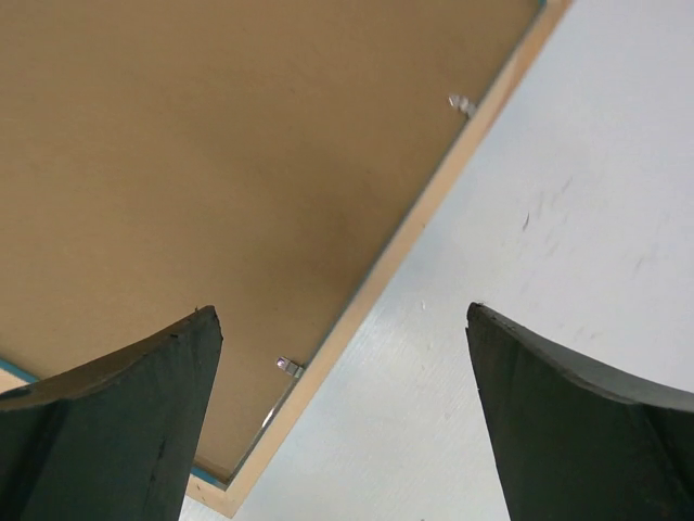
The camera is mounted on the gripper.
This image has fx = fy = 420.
Q1. Check: the wood strip at column 401, row 255 nearer than 170mm to camera? (Y/N)
A1. N.

Q2. Estimate depth: the point at column 409, row 418.
A2. 313mm from the camera.

Q3. Please determine how far apart the point at column 285, row 188 and the wood strip at column 401, row 255 are.
A3. About 93mm.

Q4. Does the point at column 189, row 326 fall at a range of less than 60mm from the camera? (Y/N)
A4. N.

Q5. Looking at this photo, what's the depth of the point at column 267, row 210?
A5. That's 290mm.

Q6. I need to know if the point at column 299, row 177 is closer than 100mm to the camera. (Y/N)
A6. N.

Q7. Please tell me the depth of the point at column 602, row 385 as seen from the camera.
A7. 81mm from the camera.

